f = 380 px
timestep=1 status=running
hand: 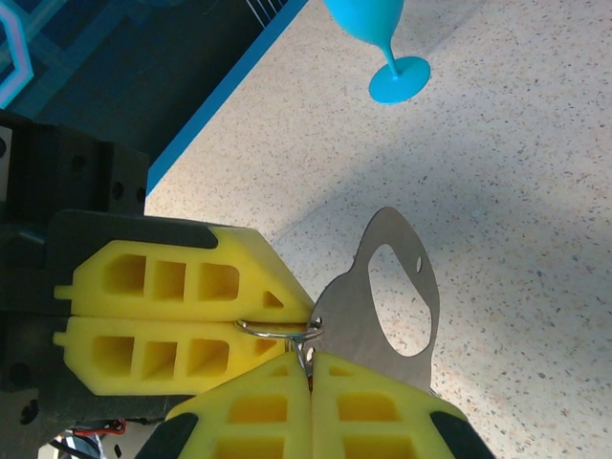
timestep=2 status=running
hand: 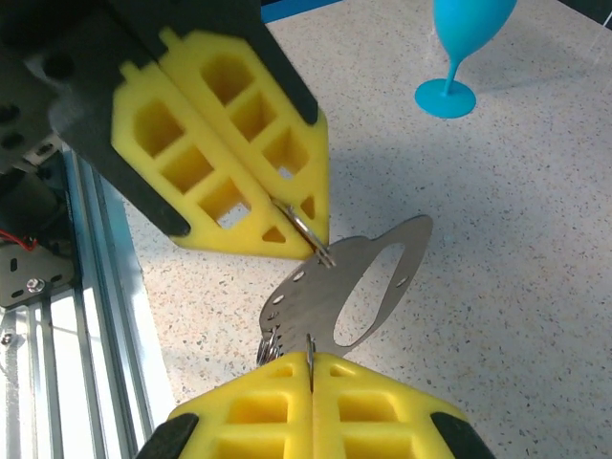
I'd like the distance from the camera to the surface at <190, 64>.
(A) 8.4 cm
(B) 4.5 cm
(A) 8.4 cm

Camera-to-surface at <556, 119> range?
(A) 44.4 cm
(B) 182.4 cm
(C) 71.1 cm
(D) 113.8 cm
(A) 44.4 cm

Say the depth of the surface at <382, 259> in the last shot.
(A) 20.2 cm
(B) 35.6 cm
(B) 35.6 cm

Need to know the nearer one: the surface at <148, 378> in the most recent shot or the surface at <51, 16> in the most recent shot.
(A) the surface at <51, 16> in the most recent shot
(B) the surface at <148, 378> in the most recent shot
(A) the surface at <51, 16> in the most recent shot

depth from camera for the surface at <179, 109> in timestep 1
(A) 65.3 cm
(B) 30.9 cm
(A) 65.3 cm

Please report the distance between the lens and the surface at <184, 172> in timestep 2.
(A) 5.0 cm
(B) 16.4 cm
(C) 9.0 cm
(C) 9.0 cm

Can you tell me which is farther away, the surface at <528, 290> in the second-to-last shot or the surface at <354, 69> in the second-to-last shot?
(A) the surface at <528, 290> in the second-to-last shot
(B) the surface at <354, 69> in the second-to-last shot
(B) the surface at <354, 69> in the second-to-last shot

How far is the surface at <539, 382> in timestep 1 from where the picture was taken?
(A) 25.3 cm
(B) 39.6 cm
(A) 25.3 cm

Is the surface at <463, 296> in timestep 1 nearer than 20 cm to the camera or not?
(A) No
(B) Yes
(A) No

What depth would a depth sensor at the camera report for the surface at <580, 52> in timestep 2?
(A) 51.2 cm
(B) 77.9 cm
(A) 51.2 cm

